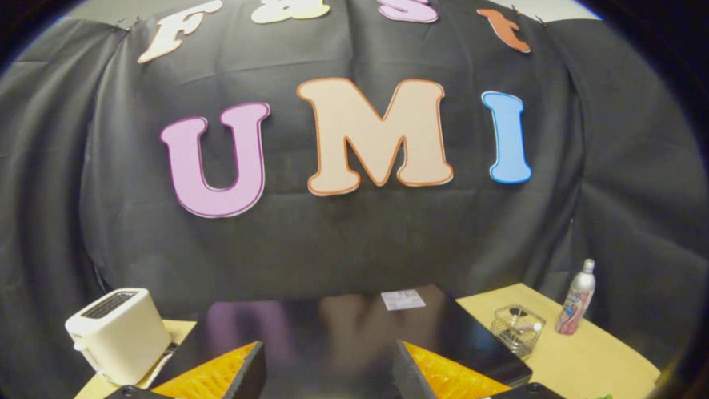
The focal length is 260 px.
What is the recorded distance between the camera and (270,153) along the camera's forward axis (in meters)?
0.578

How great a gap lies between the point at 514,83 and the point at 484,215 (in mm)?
540

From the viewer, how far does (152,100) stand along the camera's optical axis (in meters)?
0.534

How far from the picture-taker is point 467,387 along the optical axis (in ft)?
0.240

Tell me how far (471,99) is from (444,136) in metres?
0.176

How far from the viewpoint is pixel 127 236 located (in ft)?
1.780

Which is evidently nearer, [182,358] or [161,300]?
[182,358]

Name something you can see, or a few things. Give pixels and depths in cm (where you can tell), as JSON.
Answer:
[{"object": "white slot toaster", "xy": [118, 334]}, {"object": "small clear container", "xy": [517, 329]}, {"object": "black toaster oven", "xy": [330, 344], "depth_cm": 22.4}, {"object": "table", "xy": [586, 360]}, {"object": "white spray bottle", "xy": [577, 298]}]

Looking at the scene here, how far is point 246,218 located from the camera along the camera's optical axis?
0.583 metres

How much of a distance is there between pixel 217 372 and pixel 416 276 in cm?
64.1

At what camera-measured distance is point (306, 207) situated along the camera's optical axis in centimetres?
59.9

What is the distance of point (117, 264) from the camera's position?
0.540 m

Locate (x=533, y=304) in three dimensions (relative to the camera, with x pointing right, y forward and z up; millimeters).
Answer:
(502, 541, -299)

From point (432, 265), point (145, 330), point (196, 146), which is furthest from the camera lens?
point (432, 265)

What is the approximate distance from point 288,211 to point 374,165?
0.236m

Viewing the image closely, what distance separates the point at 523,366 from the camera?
0.149 metres

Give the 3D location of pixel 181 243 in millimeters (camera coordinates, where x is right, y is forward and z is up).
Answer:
(-451, 568, -115)

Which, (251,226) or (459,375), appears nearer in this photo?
(459,375)
